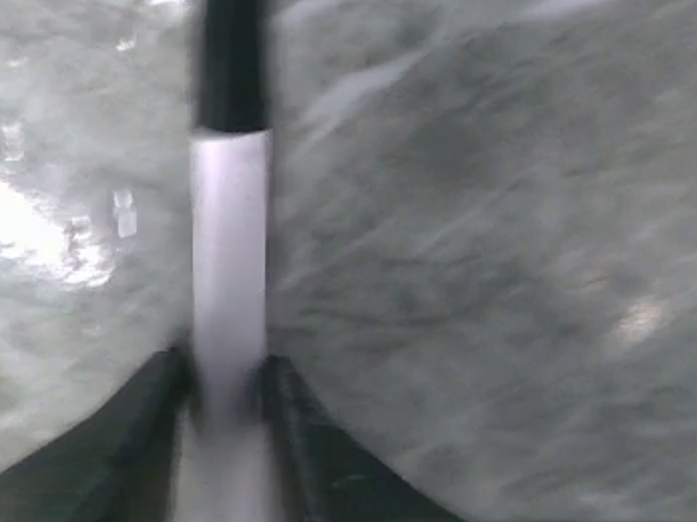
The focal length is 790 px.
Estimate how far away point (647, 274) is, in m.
0.14
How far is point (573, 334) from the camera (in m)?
0.15
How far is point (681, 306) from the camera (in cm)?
14.4
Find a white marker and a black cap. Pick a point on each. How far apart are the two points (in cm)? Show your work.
White marker: pixel (231, 123), depth ≈ 13.2 cm
Black cap: pixel (231, 41), depth ≈ 12.9 cm
Difference in the image plane ≈ 1.3 cm
Depth difference = 13.2 - 12.9 = 0.3 cm
Total distance = sqrt(difference in the image plane^2 + depth difference^2) = sqrt(1.3^2 + 0.3^2) = 1.3 cm
